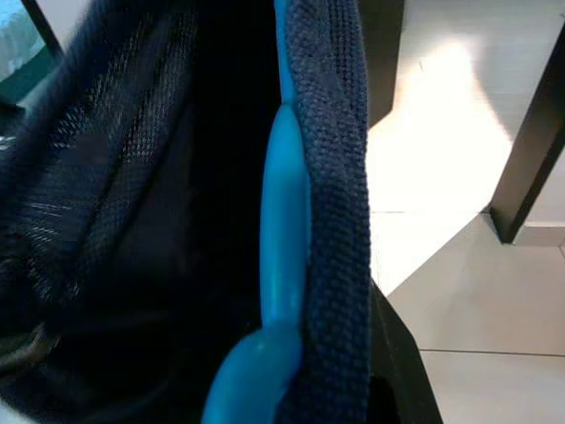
Input: Depth of the surface at 563,259 minus depth of the surface at 359,61? [inches] Digits only.
Output: 37.0
Input: Depth reading at the surface at 307,58? [inches] Digits only.
Output: 2.7
Input: What depth does the camera see the surface at 355,99 at? [inches] Digits only.
Output: 2.9
Input: how far is it the surface at 307,58 to the surface at 355,99
[inches] Digits only.
Output: 0.5
Input: Tell me how far into the scene the surface at 327,115 sits, measured from the camera. [inches] Digits only.
Output: 2.6
Input: What's the depth of the surface at 305,262 in this frame? [inches] Digits only.
Output: 2.4
Input: distance the surface at 327,115 and the surface at 305,262
[inches] Digits only.
Output: 1.0
